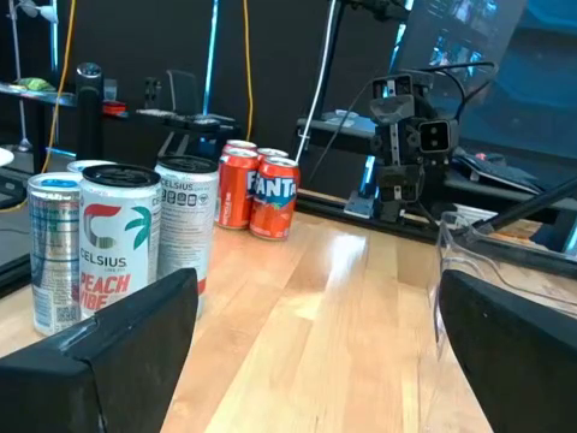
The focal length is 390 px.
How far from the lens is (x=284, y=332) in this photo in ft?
1.325

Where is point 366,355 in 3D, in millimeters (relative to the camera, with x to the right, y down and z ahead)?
(77, 139, 391)

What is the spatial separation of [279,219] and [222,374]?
326mm

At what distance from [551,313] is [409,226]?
2.457ft

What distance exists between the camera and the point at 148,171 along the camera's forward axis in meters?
0.303

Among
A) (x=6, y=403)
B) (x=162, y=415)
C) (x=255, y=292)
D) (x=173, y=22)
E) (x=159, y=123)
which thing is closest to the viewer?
(x=6, y=403)

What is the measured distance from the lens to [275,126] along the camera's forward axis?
113.88 inches

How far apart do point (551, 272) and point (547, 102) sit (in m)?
2.653

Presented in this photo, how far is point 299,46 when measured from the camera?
2700mm

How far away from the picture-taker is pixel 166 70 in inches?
114.57

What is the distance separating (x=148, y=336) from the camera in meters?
0.075

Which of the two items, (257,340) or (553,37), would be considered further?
(553,37)

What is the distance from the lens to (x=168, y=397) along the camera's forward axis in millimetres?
86

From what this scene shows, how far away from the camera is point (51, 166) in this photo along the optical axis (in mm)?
3243

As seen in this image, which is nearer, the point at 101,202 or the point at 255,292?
the point at 101,202

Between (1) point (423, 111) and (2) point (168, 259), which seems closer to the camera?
(2) point (168, 259)

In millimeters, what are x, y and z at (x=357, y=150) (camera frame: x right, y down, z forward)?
(213, -203, 1224)

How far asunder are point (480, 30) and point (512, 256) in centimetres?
92.5

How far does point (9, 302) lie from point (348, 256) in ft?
1.463

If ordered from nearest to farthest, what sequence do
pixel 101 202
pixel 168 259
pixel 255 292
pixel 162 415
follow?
pixel 162 415 < pixel 101 202 < pixel 168 259 < pixel 255 292

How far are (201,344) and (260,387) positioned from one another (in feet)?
0.239

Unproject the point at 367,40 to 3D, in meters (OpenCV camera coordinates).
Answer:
(0.443, -0.998, 2.228)

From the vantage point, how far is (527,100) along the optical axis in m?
2.870
